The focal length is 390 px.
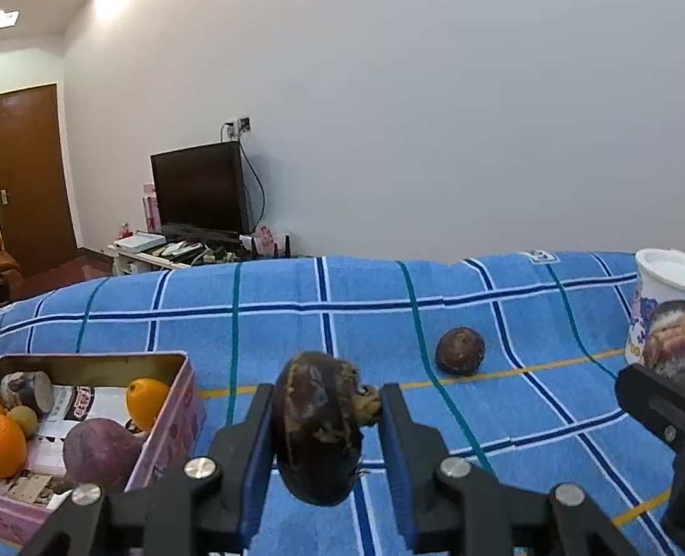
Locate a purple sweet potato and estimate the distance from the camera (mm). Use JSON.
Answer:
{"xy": [100, 450], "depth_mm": 156}

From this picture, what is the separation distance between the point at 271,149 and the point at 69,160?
126.28 inches

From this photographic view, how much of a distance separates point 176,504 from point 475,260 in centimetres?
35.9

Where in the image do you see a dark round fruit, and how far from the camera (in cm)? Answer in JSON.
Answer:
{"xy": [460, 351], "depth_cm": 28.6}

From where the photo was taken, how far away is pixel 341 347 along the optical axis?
312 millimetres

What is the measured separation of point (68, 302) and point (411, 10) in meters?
1.364

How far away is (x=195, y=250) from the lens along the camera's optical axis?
182.2 centimetres

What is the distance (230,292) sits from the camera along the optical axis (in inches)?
13.32

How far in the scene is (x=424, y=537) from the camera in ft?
0.205

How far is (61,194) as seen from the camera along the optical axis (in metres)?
3.363

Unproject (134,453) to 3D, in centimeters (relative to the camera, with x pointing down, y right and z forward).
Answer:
(9.5, -11.4, 17.3)

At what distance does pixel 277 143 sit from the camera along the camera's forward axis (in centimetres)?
163.9

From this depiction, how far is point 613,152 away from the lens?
0.909 metres

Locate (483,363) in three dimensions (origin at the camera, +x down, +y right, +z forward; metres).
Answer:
(0.070, 0.118, 0.301)

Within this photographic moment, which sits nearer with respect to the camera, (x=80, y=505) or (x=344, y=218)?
(x=80, y=505)

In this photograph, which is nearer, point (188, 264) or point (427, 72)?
point (427, 72)

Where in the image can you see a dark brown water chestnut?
(320, 428)

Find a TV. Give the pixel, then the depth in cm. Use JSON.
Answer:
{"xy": [204, 192], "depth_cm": 181.2}

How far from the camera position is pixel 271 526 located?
163 mm

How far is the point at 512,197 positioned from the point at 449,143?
0.281 m

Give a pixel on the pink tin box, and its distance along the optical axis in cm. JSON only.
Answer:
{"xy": [163, 453], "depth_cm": 17.5}

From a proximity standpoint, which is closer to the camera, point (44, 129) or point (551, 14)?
point (551, 14)
